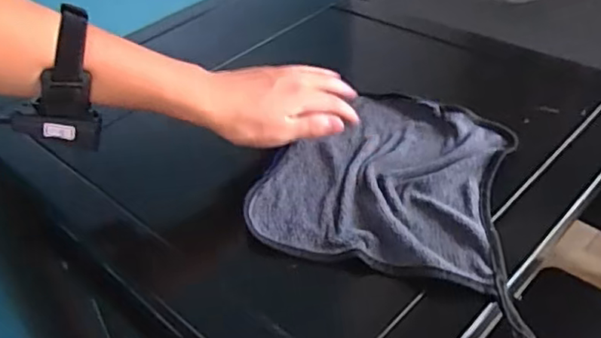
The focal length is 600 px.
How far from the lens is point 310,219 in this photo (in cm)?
48.8

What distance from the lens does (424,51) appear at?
728 millimetres

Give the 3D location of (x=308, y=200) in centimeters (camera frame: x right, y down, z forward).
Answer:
(0.7, 2.6, 50.7)

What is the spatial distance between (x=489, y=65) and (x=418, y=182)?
270mm

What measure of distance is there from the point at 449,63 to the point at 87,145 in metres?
0.441

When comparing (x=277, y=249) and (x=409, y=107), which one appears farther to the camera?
(x=409, y=107)

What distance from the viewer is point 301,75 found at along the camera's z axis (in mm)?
541

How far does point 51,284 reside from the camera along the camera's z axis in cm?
98.3

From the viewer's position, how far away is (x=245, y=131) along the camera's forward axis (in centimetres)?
49.7

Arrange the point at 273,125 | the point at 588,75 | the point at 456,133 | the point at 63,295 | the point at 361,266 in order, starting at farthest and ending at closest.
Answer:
1. the point at 63,295
2. the point at 588,75
3. the point at 456,133
4. the point at 273,125
5. the point at 361,266

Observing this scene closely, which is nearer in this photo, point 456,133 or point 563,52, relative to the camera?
point 456,133

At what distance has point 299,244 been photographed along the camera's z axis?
1.535 ft

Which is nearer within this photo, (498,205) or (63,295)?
(498,205)

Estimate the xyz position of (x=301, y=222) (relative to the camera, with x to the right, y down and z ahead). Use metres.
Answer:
(0.000, 0.043, 0.486)

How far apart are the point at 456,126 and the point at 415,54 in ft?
0.642

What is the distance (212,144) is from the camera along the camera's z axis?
24.38 inches

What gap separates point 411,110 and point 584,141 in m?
0.155

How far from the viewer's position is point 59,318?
39.59 inches

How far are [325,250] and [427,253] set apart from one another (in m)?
0.075

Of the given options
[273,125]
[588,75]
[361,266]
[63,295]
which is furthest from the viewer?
[63,295]

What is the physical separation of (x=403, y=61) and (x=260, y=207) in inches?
13.10

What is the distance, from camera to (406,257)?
0.443 m

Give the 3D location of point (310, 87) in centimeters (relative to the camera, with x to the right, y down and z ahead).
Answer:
(0.9, -7.3, 54.2)
